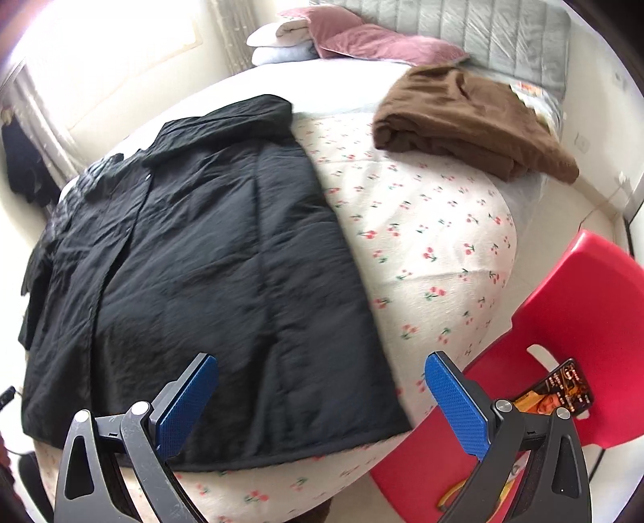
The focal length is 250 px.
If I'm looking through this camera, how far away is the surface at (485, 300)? approximately 7.9 inches
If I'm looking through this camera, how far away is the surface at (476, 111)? approximately 11.5 inches
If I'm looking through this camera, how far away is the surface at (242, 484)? approximately 5.3 inches
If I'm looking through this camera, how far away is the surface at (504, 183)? approximately 10.7 inches
